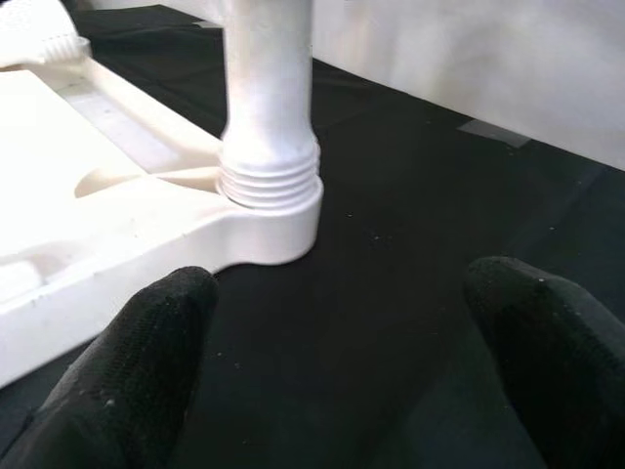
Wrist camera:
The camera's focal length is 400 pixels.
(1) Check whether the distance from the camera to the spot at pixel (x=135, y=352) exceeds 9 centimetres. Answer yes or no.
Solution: No.
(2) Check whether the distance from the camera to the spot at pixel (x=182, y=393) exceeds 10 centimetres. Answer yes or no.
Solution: No.
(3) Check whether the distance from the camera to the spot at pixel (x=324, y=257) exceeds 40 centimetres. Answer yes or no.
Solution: No.
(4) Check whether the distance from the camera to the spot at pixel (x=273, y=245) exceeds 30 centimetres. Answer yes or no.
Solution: No.
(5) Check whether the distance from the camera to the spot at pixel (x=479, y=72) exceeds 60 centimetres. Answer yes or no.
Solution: No.
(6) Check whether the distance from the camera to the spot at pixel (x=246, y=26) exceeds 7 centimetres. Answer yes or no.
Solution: Yes.
